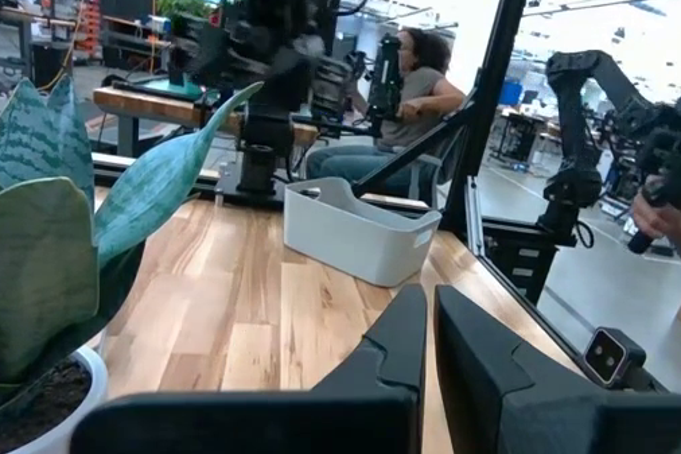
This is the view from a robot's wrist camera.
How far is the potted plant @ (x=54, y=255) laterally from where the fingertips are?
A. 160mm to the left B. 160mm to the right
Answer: A. 160mm to the left
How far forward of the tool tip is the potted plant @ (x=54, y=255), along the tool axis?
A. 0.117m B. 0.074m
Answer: B. 0.074m
